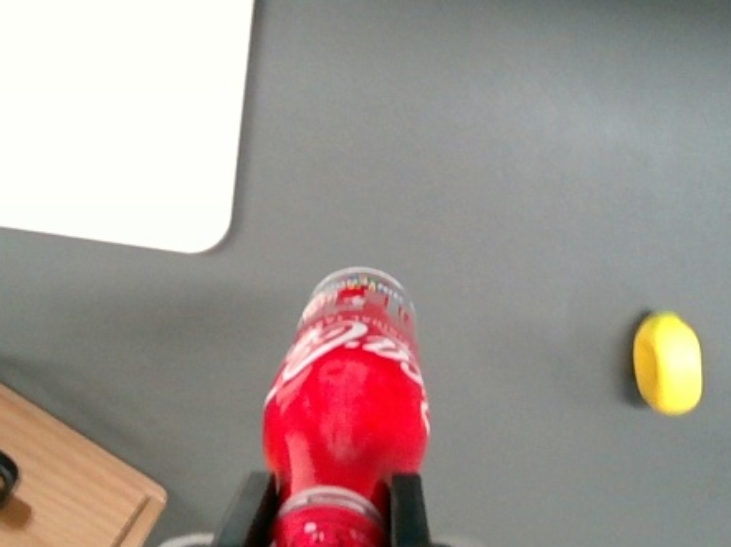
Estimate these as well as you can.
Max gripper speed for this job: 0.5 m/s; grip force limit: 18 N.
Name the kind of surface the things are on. A plain grey surface
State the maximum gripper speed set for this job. 0.5 m/s
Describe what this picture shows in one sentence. A gripper holds a red Coca-Cola bottle above a grey surface, with a yellow object, a white panel and a wooden board nearby.
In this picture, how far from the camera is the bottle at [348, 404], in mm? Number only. 167
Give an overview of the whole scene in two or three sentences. A red Coca-Cola bottle is between dark gripper fingers at the bottom of the view, over a plain grey surface. A small, rounded yellow object lies to the right, and a white panel with a rounded corner is at the upper left. Part of a wooden board with a dark object on it shows at the lower left.
